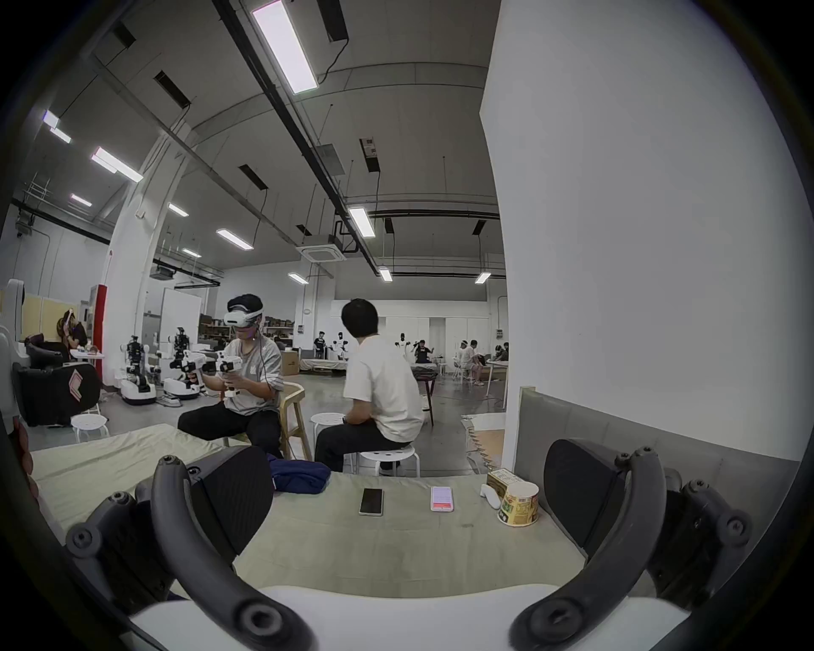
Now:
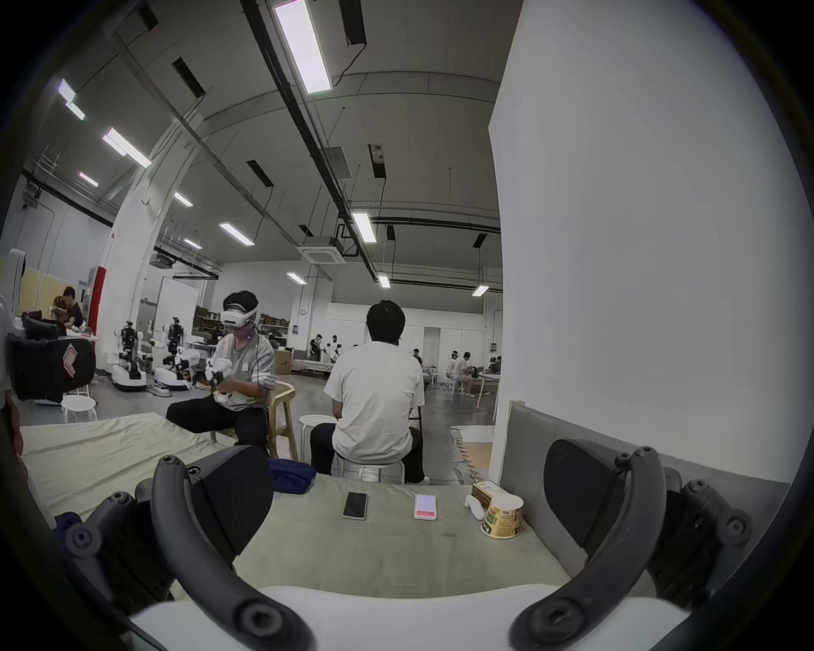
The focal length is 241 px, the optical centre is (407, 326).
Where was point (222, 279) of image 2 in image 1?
[224, 285]
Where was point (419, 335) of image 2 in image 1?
[424, 327]
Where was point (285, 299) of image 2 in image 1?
[289, 299]
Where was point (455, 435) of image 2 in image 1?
[466, 424]
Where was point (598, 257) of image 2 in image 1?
[600, 238]
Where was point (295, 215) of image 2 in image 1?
[292, 216]
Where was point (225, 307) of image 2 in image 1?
[228, 309]
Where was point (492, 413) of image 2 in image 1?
[502, 400]
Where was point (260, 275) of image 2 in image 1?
[262, 278]
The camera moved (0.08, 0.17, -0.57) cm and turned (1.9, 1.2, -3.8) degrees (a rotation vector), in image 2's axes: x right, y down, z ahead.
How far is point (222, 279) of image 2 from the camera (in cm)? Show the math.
Same point in image 1: (224, 285)
Lens distortion: too large to triangulate
Estimated depth ≈ 861.3 cm
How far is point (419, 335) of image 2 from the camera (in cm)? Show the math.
Same point in image 1: (424, 327)
Lens distortion: small
Without the rotation = (424, 327) rotated by (-1.9, -1.2, 3.8) degrees = (419, 336)
Shift in y = 336 − 335 = 1 px, too small to triangulate
Estimated depth ≈ 871.6 cm
